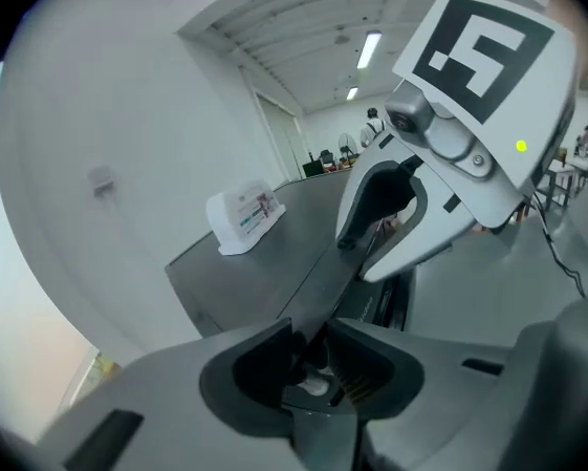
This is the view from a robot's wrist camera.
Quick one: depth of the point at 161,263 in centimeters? 55.8 centimetres.
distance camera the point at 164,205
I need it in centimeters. 61.5 centimetres.
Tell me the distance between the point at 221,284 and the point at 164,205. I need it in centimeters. 68.5 centimetres.
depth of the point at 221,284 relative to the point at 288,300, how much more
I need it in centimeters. 6.3 centimetres.
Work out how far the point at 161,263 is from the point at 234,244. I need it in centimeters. 55.8 centimetres.
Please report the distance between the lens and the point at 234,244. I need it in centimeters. 25.5 centimetres.
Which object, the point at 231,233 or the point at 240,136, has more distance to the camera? The point at 240,136.
